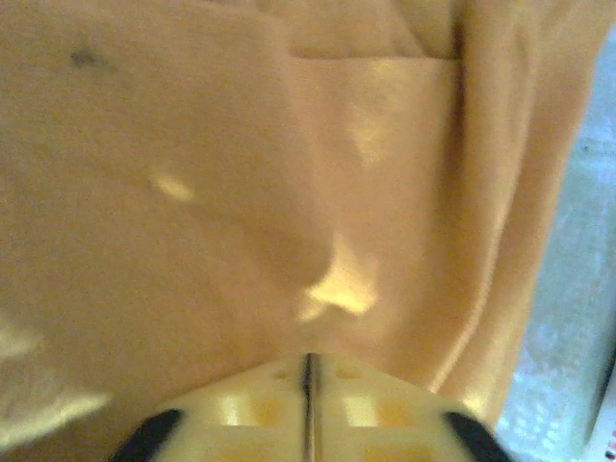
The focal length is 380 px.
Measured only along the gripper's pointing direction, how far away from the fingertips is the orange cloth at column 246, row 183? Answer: 8 mm
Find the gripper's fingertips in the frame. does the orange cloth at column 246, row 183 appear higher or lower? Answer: higher
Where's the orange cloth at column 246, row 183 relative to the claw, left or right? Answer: left
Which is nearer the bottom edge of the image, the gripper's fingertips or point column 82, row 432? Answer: point column 82, row 432
